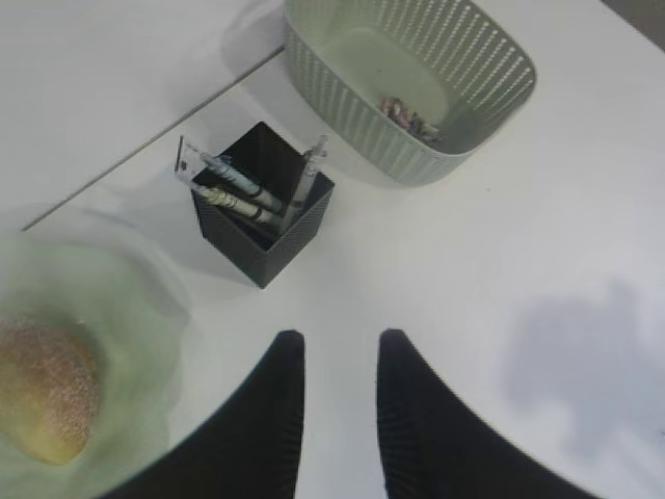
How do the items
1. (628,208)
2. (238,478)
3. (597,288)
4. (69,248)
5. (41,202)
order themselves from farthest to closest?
(628,208) → (597,288) → (41,202) → (69,248) → (238,478)

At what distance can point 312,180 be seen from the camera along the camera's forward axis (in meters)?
0.363

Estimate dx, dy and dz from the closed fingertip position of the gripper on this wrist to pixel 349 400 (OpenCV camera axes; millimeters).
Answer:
(11, 105, 295)

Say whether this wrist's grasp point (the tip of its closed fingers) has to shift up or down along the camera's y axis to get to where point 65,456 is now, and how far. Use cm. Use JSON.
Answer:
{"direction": "down", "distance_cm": 11.3}

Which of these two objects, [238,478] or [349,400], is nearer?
[238,478]

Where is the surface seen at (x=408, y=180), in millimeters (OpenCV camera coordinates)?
(70, -48, 472)

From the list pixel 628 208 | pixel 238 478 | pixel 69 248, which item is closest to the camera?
pixel 238 478

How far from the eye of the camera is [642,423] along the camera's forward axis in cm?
45.1

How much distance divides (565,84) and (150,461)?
552 mm

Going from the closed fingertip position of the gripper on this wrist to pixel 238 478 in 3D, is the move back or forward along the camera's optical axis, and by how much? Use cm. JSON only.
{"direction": "back", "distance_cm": 5.6}

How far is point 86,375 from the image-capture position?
360mm

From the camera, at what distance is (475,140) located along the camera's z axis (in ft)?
1.588

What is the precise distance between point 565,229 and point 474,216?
3.72 inches

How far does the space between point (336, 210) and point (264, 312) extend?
0.376 feet

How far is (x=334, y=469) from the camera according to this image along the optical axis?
15.61 inches

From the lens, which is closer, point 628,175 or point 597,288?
point 597,288

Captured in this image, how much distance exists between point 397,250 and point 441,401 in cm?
38.5

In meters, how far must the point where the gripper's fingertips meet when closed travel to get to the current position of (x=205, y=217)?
0.290

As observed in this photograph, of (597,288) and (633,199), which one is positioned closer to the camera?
(597,288)

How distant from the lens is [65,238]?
16.67 inches

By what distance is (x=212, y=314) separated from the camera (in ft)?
1.384

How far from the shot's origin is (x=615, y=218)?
1.716 ft

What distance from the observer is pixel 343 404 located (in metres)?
0.414

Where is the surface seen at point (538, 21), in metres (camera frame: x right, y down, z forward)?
(0.241, -0.247, 0.603)

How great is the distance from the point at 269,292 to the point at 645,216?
1.290 ft

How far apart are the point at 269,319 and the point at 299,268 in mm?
52

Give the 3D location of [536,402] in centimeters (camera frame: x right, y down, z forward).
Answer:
(17.4, 14.6, 44.1)
